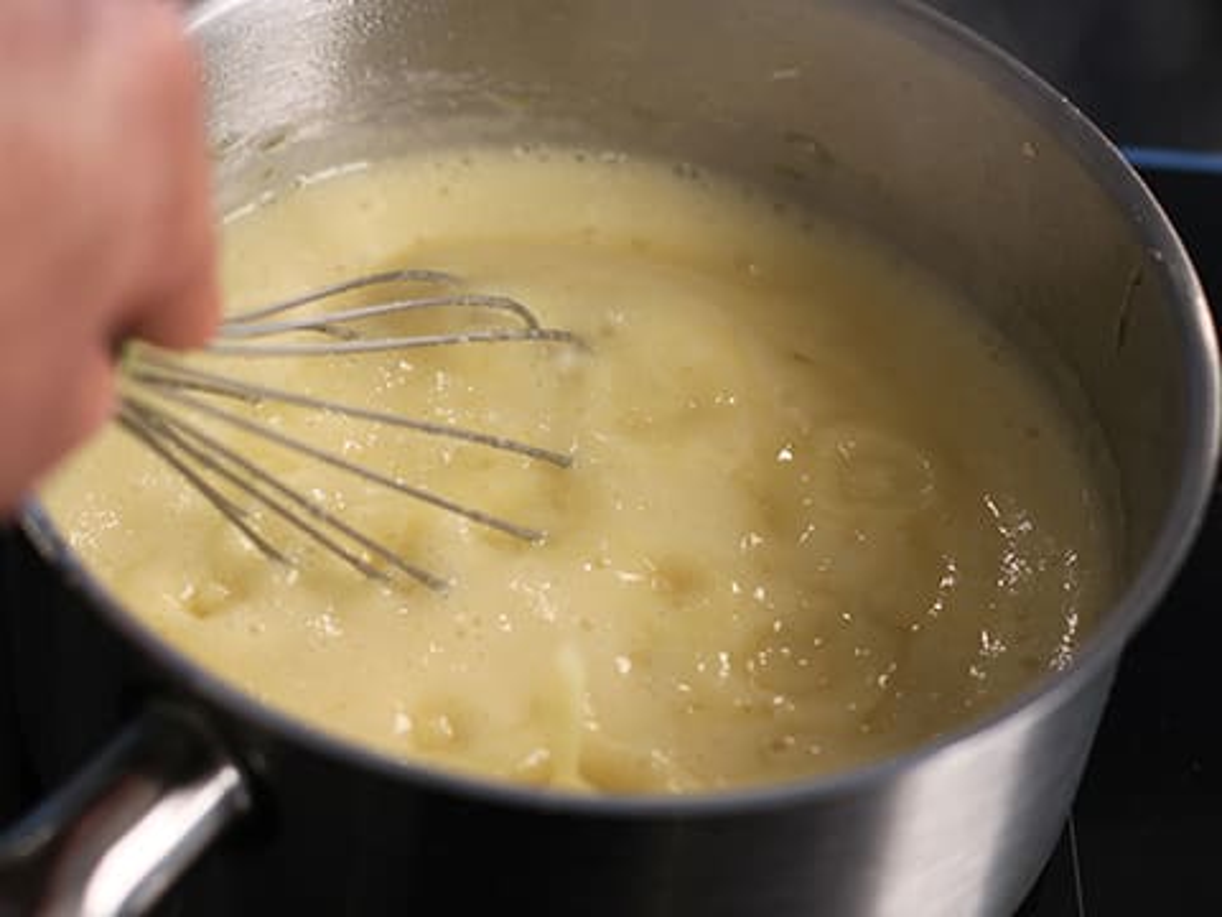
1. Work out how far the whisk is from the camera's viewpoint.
23.0 inches
